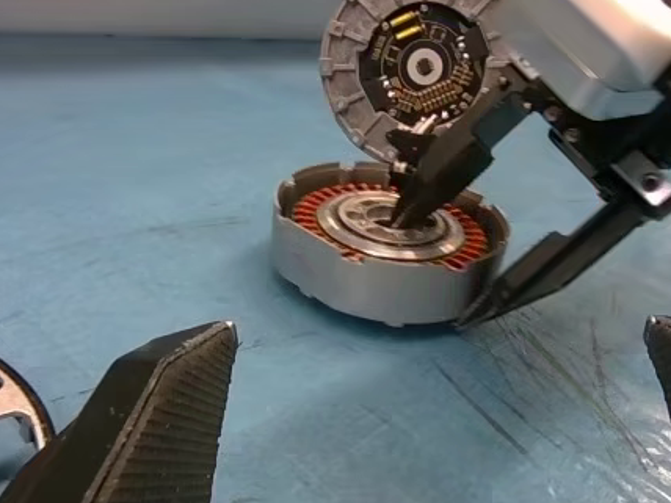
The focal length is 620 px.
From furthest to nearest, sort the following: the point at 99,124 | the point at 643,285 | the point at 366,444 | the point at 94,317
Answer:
the point at 99,124, the point at 643,285, the point at 94,317, the point at 366,444

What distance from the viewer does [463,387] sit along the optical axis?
0.698ft

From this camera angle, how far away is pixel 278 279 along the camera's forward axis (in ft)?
0.865

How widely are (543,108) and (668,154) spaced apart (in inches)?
1.60

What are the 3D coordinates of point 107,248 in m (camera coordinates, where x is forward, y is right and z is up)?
(0.272, -0.097, 0.001)

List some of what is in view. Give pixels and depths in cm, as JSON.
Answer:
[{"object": "motor housing", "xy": [389, 242], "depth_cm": 23.2}, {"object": "lid", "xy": [416, 66], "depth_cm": 23.7}]

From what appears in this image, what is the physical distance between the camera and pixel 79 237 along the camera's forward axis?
0.911 ft

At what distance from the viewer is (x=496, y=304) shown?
205mm

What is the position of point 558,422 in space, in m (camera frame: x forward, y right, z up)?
(0.202, 0.077, -0.059)

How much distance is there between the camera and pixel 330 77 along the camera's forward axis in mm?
241

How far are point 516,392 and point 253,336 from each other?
0.320 ft

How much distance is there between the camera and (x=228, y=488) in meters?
0.165

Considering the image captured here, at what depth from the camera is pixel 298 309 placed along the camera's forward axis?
0.245m

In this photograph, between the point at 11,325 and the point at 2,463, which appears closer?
the point at 2,463

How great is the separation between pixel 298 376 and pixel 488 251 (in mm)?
92

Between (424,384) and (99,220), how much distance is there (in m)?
0.173

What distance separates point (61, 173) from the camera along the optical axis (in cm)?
33.6

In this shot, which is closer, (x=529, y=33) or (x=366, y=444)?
(x=529, y=33)
